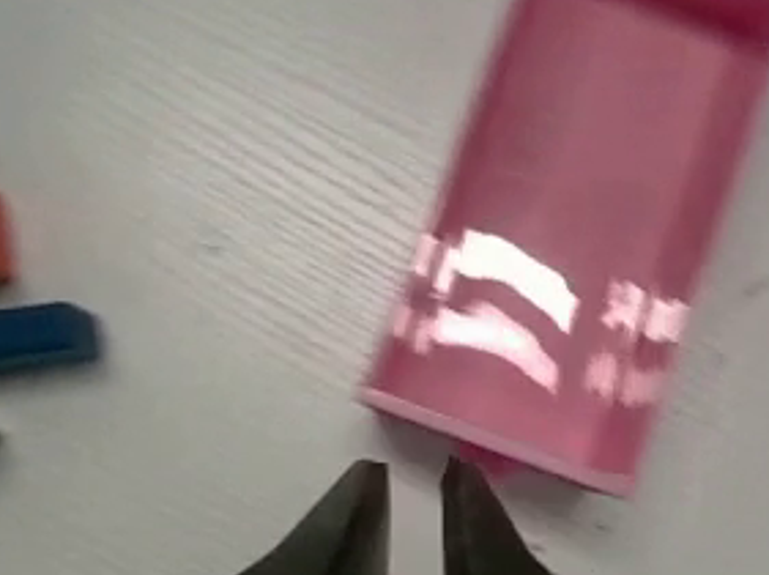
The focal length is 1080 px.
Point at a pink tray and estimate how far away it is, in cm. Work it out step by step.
Position in the image: (543, 310)
Endpoints: (472, 119), (720, 207)
Span in pixels = sqrt((720 - 472)**2 + (207 - 119)**2) = 263 px
Actual span ~ 8.6 cm
Distance = focal length * actual span / span in pixels = 1080 * 8.6 / 263 = 35.3 cm
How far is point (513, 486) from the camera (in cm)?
34.2
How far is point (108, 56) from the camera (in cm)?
35.2
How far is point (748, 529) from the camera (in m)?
0.343
